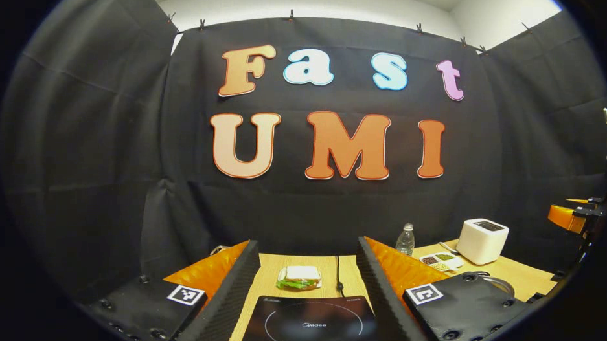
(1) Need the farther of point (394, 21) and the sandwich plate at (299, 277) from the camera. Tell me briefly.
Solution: Point (394, 21), I'd say.
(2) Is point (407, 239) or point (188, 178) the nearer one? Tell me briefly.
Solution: It looks like point (407, 239) is nearer.
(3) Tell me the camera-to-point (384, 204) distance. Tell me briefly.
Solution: 82.2 centimeters, roughly.
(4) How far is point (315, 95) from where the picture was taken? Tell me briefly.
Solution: Estimated at 83.8 centimeters.
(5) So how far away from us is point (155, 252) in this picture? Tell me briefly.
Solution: 66.3 centimeters or so.
